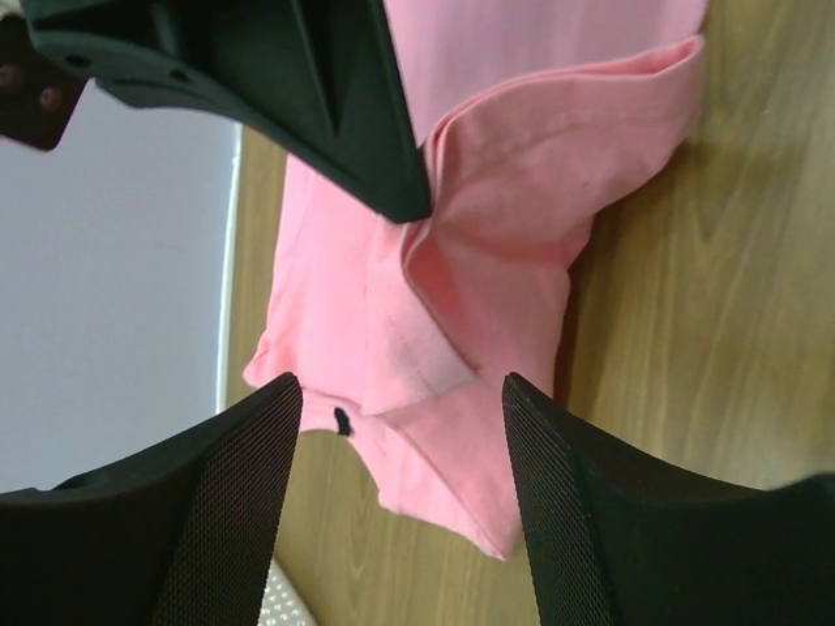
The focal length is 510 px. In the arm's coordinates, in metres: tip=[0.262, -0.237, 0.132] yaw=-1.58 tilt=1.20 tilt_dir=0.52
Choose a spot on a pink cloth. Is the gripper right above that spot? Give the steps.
Pink cloth: at (401, 325)
Spot straight below the gripper: (466, 372)
Error right in the image ≈ -0.011 m
Error up in the image ≈ 0.015 m
Image right, in the arm's axes = (cos(yaw), sin(yaw)) = (cos(-1.58), sin(-1.58)) = (-0.009, -1.000)
Image up, in the arm's axes = (-sin(yaw), cos(yaw)) = (1.000, -0.009)
Move = error right · image right + error up · image up = -0.011 · (-0.009, -1.000) + 0.015 · (1.000, -0.009) = (0.015, 0.011) m
Target = tip + move = (0.262, -0.237) + (0.015, 0.011) = (0.277, -0.226) m
Distance to move = √(0.015² + 0.011²) = 0.019 m
Lined up (within 0.02 m)? 0.019 < 0.02, so yes
